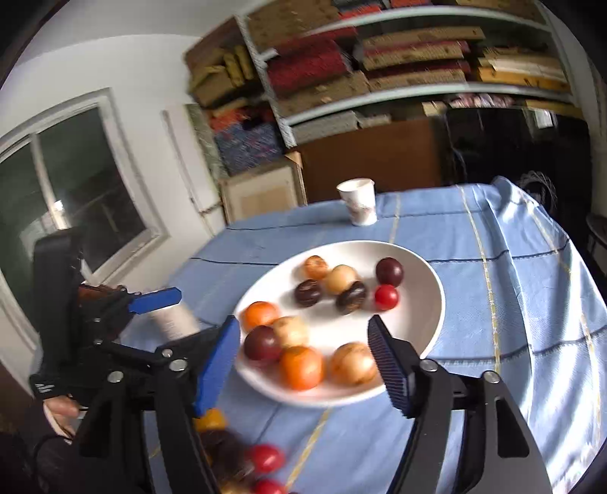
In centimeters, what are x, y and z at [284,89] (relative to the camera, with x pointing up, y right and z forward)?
(92.1, -11.2, 102.3)

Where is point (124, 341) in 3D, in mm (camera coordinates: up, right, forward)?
(-179, -395, 374)

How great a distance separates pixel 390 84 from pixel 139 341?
1.39 m

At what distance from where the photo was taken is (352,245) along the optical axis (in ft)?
1.16

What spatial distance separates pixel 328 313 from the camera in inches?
11.45

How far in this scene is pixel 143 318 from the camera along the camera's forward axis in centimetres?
42.8

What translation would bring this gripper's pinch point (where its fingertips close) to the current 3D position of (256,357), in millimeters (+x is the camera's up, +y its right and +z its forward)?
(-64, -51, 92)

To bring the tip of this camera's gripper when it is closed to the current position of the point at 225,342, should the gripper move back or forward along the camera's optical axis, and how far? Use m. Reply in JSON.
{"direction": "back", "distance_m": 0.033}

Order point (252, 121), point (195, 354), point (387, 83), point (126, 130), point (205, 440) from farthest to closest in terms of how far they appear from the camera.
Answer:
point (252, 121), point (126, 130), point (387, 83), point (205, 440), point (195, 354)

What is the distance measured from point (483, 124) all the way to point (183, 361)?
1.26 metres

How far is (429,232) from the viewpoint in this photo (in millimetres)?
371

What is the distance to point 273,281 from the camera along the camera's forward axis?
0.35 metres

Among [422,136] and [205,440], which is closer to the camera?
[205,440]

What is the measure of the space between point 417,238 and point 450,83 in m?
1.05

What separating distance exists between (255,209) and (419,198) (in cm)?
120.8

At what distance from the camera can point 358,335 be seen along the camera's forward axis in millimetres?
246

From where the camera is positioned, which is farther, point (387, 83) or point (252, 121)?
point (252, 121)

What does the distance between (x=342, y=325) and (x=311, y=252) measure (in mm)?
141

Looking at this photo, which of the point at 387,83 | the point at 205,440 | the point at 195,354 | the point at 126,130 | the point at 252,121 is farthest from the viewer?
the point at 252,121

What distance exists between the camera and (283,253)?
0.48 meters

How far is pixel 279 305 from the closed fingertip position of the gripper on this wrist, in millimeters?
205

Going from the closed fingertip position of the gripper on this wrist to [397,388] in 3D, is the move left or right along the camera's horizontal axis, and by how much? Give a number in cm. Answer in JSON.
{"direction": "right", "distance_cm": 3.3}

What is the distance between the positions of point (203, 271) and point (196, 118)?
1457mm

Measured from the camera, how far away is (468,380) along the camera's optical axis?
0.210 feet

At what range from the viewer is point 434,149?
957mm

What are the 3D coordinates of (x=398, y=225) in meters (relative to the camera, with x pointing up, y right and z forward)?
(0.064, 0.182, 0.425)

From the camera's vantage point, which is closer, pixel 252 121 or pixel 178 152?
pixel 178 152
